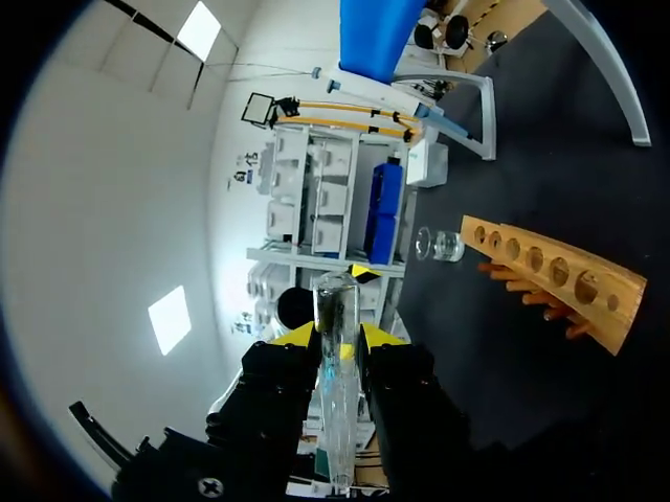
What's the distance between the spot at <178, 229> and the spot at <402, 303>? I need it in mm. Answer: Around 2249 mm.
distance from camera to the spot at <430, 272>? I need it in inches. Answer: Estimated at 20.7 in.
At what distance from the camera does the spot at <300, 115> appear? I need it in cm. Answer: Depth: 206.3 cm.
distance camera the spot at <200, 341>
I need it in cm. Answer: 232.6 cm or so.
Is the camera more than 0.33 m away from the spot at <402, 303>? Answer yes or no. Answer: Yes
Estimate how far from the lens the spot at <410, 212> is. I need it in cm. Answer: Around 205.5 cm.
